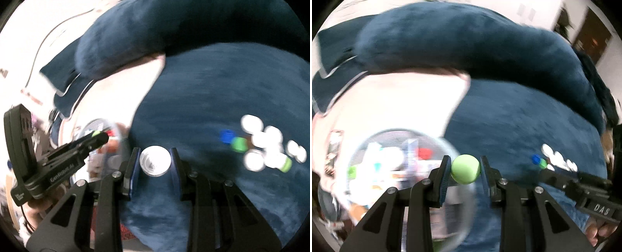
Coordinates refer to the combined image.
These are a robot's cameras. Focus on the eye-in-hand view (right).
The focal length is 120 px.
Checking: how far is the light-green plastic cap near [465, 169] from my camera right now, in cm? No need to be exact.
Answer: 11
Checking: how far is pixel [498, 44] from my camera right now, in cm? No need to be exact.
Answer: 31
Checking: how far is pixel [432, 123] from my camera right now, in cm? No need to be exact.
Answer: 31
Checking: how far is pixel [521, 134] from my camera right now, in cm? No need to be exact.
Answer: 34
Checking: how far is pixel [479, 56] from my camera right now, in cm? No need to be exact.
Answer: 36
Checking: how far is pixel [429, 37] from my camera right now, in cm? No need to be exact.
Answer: 30
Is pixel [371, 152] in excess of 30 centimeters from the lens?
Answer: No
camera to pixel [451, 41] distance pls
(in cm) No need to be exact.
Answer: 32
